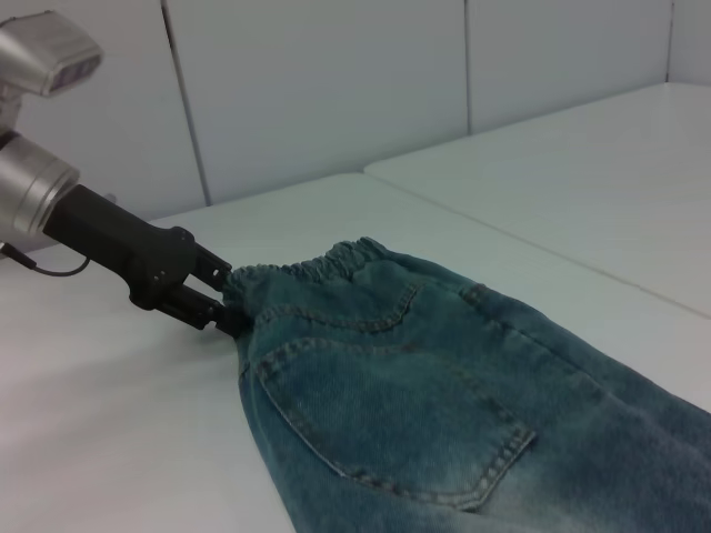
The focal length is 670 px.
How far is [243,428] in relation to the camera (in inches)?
16.23

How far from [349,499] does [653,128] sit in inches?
29.47

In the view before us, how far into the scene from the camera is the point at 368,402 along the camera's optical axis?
40.1 cm

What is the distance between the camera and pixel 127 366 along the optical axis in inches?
19.41

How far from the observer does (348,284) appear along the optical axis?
523 millimetres

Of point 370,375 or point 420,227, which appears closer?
point 370,375

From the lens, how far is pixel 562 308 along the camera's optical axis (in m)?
0.500

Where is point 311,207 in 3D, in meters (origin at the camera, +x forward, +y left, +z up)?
(0.765, 0.058, 0.069)

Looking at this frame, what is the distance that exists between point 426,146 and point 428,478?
656 millimetres

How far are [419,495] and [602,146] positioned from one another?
643mm

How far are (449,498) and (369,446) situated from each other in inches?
2.18

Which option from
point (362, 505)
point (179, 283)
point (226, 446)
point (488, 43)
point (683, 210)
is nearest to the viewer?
point (362, 505)

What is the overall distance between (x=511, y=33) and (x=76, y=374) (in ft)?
2.377

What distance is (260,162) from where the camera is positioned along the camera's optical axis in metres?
0.835

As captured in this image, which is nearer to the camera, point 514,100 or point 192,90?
point 192,90

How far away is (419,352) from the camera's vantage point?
0.446 m

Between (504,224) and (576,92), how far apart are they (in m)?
0.469

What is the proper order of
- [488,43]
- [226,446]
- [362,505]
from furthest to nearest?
[488,43] > [226,446] > [362,505]

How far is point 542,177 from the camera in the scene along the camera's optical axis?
2.530 ft

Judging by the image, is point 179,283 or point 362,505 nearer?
point 362,505

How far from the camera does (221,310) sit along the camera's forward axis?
503 millimetres

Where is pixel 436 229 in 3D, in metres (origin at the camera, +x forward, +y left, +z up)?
(0.666, -0.073, 0.038)

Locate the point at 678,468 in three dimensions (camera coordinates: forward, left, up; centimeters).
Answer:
(33.4, -15.5, -9.8)
